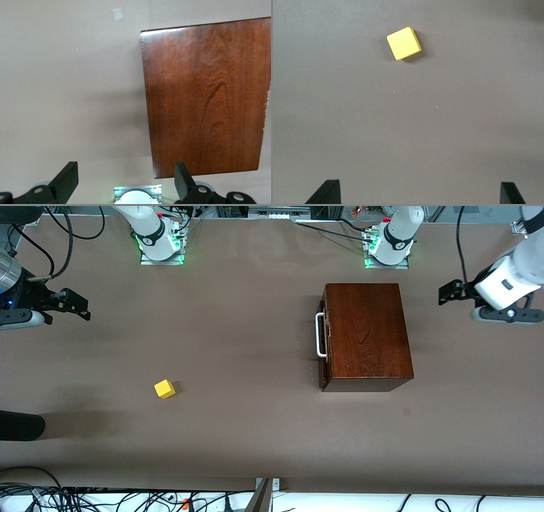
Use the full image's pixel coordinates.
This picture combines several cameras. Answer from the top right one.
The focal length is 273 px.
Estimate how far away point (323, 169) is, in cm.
60.9
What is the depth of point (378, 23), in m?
0.562
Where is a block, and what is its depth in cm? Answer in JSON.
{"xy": [405, 43], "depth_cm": 51.6}
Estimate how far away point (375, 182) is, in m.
0.610
